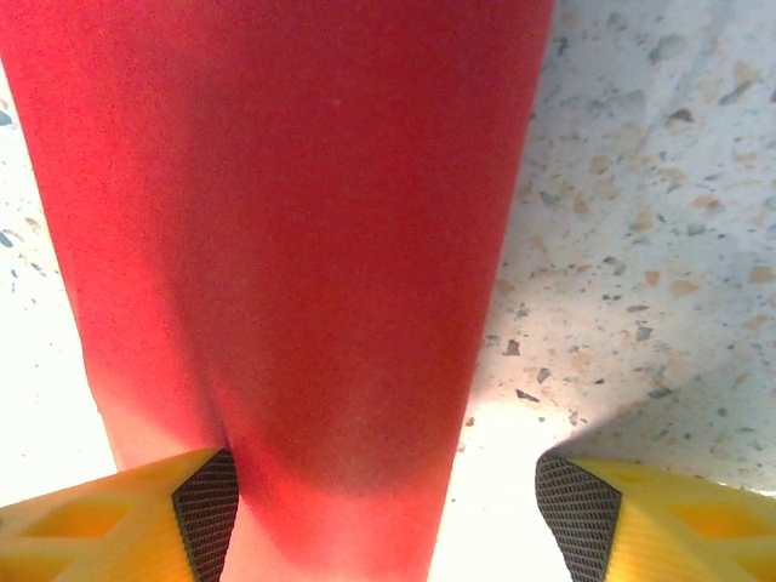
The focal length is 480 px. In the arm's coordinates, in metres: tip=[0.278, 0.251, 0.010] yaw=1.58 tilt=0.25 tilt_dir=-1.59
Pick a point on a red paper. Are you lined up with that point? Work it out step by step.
Red paper: pixel (291, 206)
Where the gripper would land: (396, 472)
Offset right in the picture ≈ -0.016 m
Offset up in the picture ≈ 0.052 m
Picture right, in the arm's axes = (cos(yaw), sin(yaw)) = (cos(1.58), sin(1.58)) = (-0.009, 1.000)
Picture up, in the arm's axes = (-sin(yaw), cos(yaw)) = (-1.000, -0.009)
Move = offset right · picture right + offset up · picture up = -0.016 · (-0.009, 1.000) + 0.052 · (-1.000, -0.009) = (-0.052, -0.016) m
Target = tip + move = (0.278, 0.251) + (-0.052, -0.016) = (0.226, 0.235) m
Distance to move = √((-0.052)² + (-0.016)²) = 0.054 m
Lined up (within 0.02 m)? 0.054 ≥ 0.02, so no
